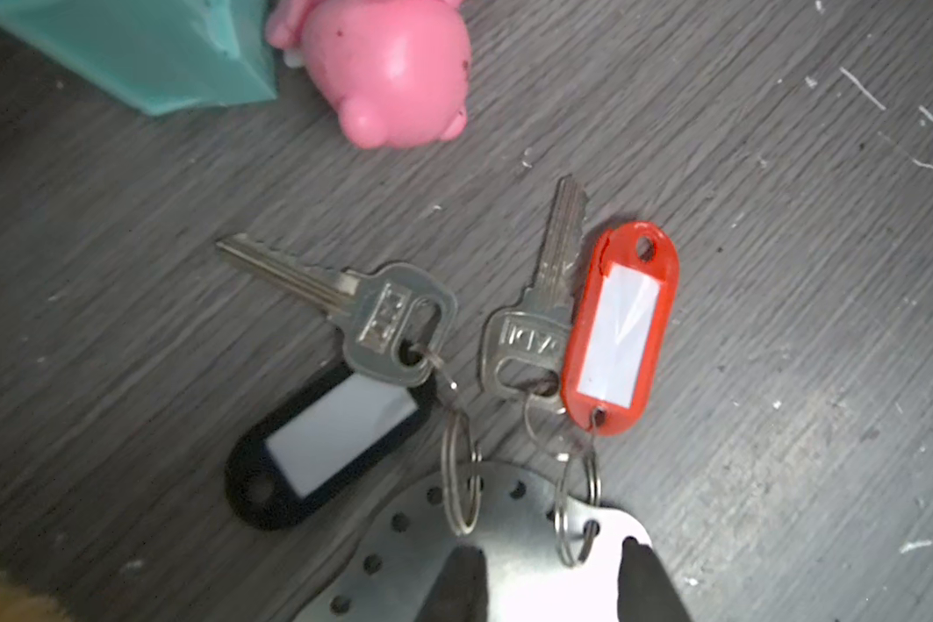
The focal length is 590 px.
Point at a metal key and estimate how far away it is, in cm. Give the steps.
Position in the image: (370, 305)
Opposite edges: (243, 265), (444, 341)
Size in pixels = √((444 − 243)² + (341 − 265)²) = 215 px
Physical size ≈ 4.8 cm
Distance = focal length × physical size / size in pixels = 590 × 4.8 / 215 = 13.2 cm
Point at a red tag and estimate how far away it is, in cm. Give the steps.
Position in the image: (616, 339)
Opposite edges: (575, 316), (663, 339)
Size in pixels = √((663 − 575)² + (339 − 316)²) = 91 px
Physical size ≈ 2.2 cm
Distance = focal length × physical size / size in pixels = 590 × 2.2 / 91 = 14.3 cm
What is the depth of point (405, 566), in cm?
13.0
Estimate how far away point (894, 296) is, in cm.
16.0
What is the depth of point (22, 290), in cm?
12.3
